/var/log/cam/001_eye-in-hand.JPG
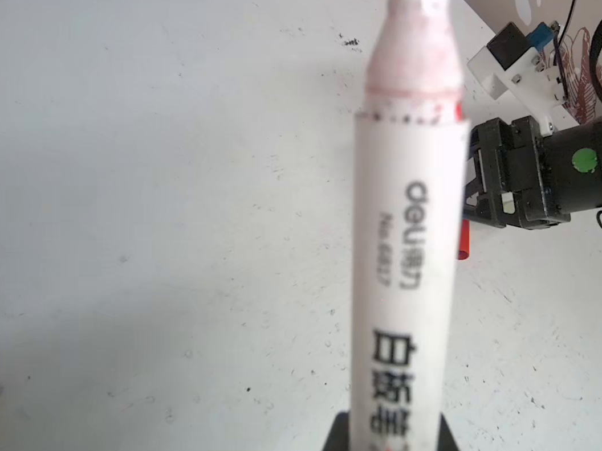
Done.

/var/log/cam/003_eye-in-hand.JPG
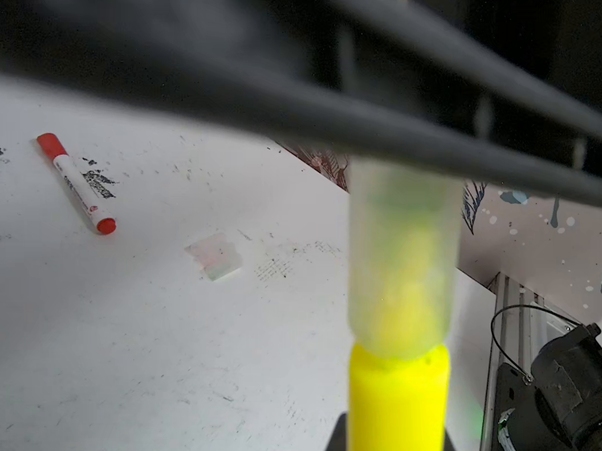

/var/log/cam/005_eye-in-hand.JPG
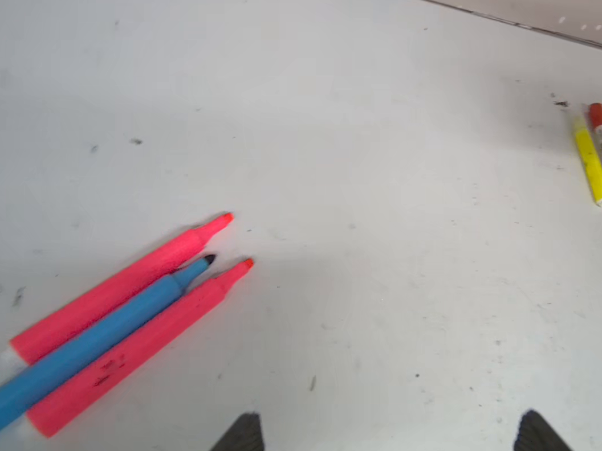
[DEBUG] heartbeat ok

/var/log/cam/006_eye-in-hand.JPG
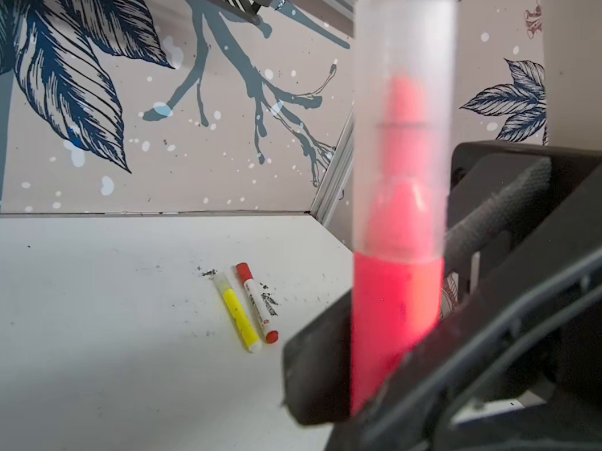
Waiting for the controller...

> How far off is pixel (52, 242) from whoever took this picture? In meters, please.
0.536 m
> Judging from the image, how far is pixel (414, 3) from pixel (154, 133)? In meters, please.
0.643 m
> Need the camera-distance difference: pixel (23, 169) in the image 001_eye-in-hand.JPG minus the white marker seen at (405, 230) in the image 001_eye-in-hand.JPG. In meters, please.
0.239 m
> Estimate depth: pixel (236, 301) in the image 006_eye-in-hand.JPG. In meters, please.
0.534 m
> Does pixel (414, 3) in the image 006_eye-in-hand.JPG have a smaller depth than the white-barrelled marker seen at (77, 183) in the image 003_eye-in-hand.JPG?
Yes
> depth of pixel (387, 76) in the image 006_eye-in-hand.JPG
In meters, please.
0.061 m
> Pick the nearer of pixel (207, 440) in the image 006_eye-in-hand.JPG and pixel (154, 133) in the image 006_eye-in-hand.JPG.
Pixel (207, 440) in the image 006_eye-in-hand.JPG
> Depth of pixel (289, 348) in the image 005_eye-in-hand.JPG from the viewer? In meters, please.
0.242 m
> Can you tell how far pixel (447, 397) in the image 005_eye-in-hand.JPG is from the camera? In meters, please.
0.239 m
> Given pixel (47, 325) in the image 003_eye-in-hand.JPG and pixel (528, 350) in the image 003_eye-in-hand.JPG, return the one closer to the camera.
Pixel (47, 325) in the image 003_eye-in-hand.JPG
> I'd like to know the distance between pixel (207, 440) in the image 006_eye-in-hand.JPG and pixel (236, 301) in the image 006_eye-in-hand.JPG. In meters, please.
0.178 m
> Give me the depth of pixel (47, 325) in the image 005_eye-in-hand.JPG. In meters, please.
0.219 m
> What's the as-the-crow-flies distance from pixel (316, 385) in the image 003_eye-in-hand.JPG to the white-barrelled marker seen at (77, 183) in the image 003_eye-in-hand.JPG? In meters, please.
0.307 m
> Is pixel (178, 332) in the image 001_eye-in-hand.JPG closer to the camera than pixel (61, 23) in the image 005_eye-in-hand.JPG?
Yes
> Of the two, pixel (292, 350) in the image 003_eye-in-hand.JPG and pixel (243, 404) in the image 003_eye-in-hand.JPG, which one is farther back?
Pixel (292, 350) in the image 003_eye-in-hand.JPG
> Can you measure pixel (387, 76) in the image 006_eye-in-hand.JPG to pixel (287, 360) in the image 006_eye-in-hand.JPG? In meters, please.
0.050 m
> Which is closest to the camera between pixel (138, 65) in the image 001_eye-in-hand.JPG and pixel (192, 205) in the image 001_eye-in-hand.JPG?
Pixel (192, 205) in the image 001_eye-in-hand.JPG
